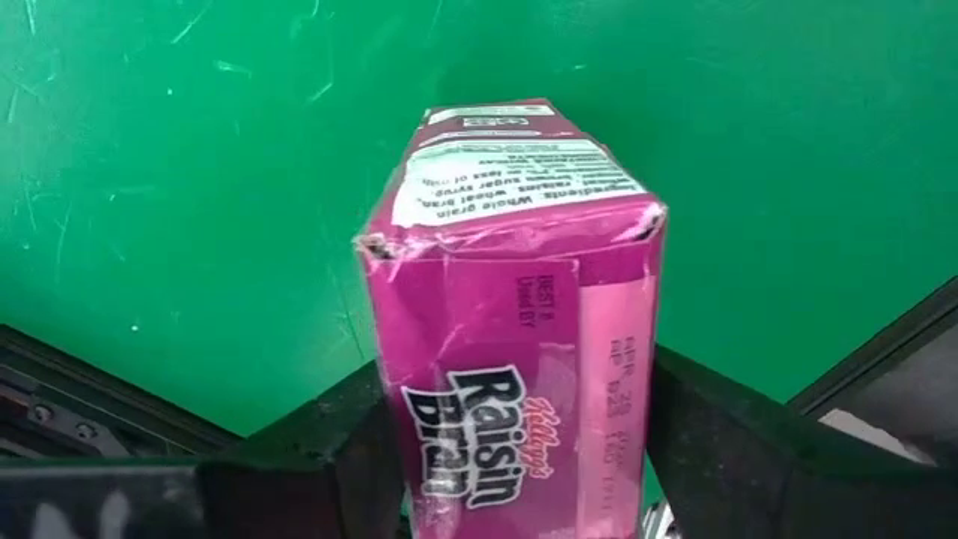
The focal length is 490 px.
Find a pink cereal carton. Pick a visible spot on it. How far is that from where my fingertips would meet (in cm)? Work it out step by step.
Where the fingertips would meet: pixel (528, 359), depth: about 11.0 cm
Pink cereal carton: pixel (515, 345), depth: about 7.3 cm
Ahead = object depth - fingertip depth = 7.3 - 11.0 = -3.7 cm
Right of the fingertips: about -0.5 cm
Down from the fingertips: about -0.8 cm
Distance = sqrt(ahead^2 + right^2 + down^2) = sqrt((-3.7)^2 + (-0.5)^2 + (-0.8)^2) = 3.8 cm
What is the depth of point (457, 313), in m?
0.070
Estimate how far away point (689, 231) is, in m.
0.190
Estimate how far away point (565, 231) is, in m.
0.067
